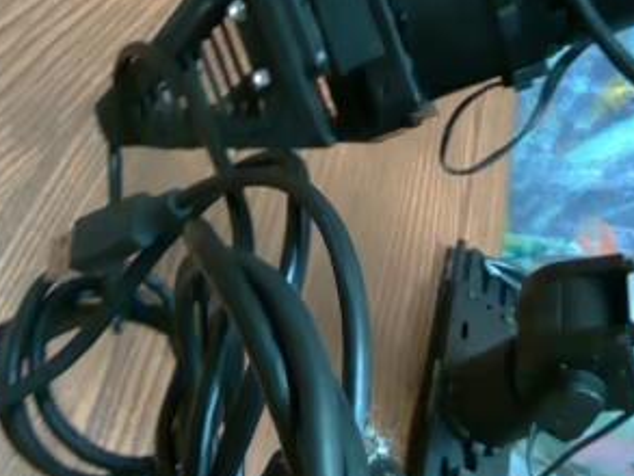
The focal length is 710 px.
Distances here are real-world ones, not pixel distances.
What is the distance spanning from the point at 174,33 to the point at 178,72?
0.012 m

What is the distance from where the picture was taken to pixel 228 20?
0.217m

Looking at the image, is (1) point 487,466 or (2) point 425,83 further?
(1) point 487,466

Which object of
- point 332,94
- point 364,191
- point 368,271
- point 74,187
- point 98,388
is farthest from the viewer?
point 364,191

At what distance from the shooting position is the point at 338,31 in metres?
0.215

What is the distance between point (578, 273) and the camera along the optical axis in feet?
1.308

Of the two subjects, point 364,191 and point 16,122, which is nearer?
point 16,122

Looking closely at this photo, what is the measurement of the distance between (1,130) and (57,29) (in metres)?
0.098

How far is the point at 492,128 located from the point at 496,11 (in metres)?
0.519

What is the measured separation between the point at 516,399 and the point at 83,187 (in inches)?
11.38

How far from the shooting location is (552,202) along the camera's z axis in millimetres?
1070

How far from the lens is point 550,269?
0.411m

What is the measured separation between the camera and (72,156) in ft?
1.445

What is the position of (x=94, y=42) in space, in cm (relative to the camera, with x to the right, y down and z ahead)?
(-15.4, -13.6, 49.5)

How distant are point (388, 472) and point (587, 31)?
0.199 metres

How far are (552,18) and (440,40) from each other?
3.8 cm

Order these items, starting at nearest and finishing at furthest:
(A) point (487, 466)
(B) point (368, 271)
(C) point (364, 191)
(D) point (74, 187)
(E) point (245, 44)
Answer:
(E) point (245, 44)
(D) point (74, 187)
(A) point (487, 466)
(B) point (368, 271)
(C) point (364, 191)

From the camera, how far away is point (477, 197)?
25.92 inches

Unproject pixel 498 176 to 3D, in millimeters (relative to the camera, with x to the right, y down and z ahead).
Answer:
(182, -62, 694)

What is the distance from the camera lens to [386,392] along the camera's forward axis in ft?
1.594

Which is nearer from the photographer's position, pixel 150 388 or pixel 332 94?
pixel 332 94

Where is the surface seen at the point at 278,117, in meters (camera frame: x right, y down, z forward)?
(-0.011, -0.036, 0.211)

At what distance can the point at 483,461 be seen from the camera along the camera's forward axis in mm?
459
